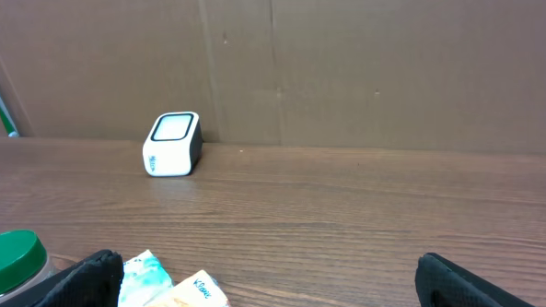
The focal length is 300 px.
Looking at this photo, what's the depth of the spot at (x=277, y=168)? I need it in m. 0.559 m.
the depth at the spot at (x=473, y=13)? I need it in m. 0.468 m.
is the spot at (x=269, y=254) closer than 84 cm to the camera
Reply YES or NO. YES.
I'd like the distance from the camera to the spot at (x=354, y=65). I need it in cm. 55.3 cm.
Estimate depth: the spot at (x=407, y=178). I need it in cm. 49.2 cm.
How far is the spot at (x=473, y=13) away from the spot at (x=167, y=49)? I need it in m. 0.572 m.
